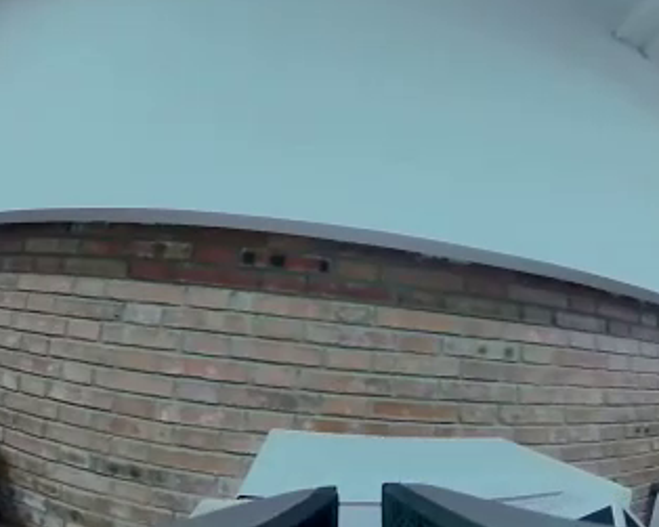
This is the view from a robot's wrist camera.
Operator: What's the camera's distance to the spot at pixel (561,122)?
[1] 131cm
[2] 93cm
Robot: 2
Operator: What's the camera's distance to the spot at pixel (569,101)?
[1] 190cm
[2] 50cm
[3] 97cm
Robot: 3
Operator: What's the camera's distance to the spot at pixel (576,299)?
[1] 58cm
[2] 127cm
[3] 86cm
Robot: 3
Operator: What's the camera's distance to the spot at pixel (126,152)?
[1] 136cm
[2] 76cm
[3] 242cm
Robot: 2
Operator: What's the camera's distance to the spot at pixel (263,301)?
[1] 80cm
[2] 48cm
Robot: 1
Operator: What's the camera's distance to the spot at pixel (538,320)?
[1] 59cm
[2] 83cm
Robot: 2
Operator: Say the depth of the spot at pixel (267,55).
[1] 338cm
[2] 45cm
[3] 172cm
[4] 88cm
Robot: 4
Operator: Say how far the spot at pixel (538,320) is from the spot at pixel (126,152).
[1] 86cm
[2] 123cm
[3] 177cm
Robot: 2
